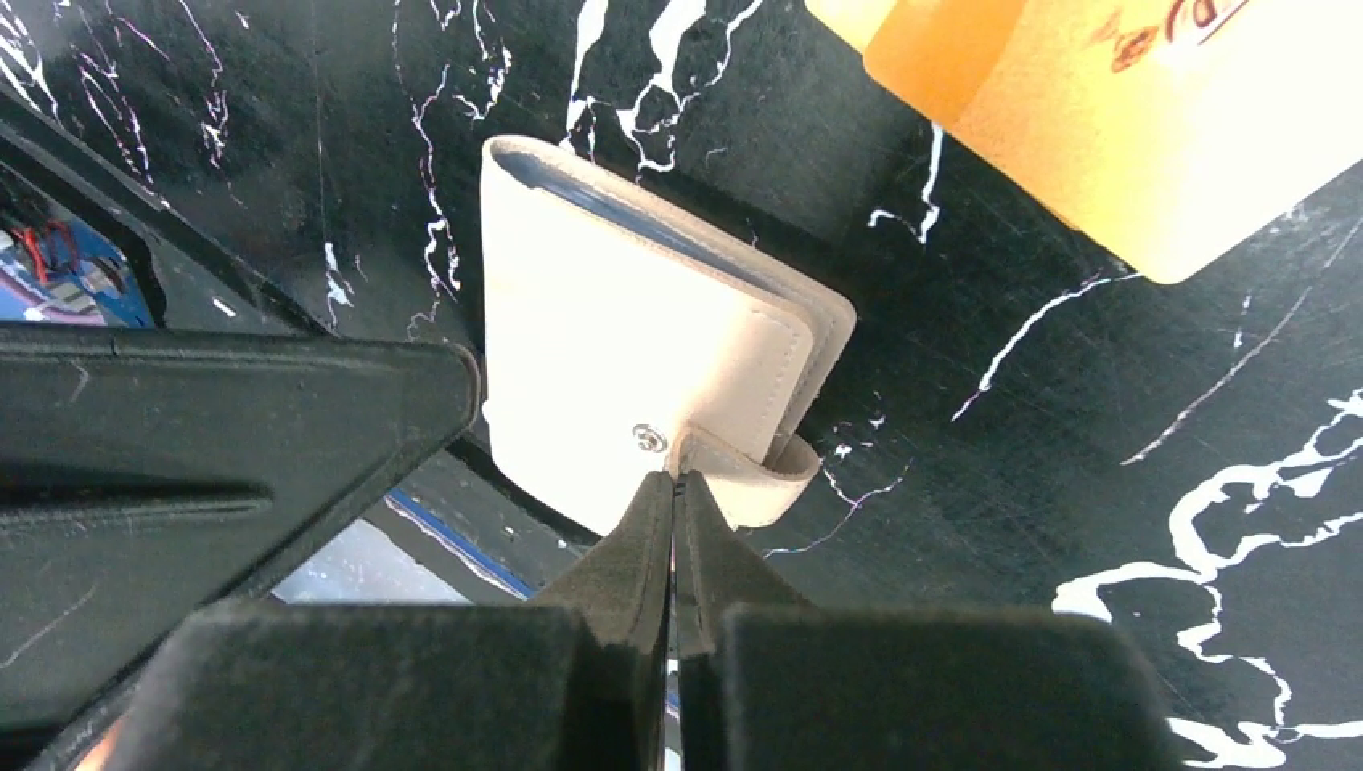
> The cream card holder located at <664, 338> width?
about 8 centimetres
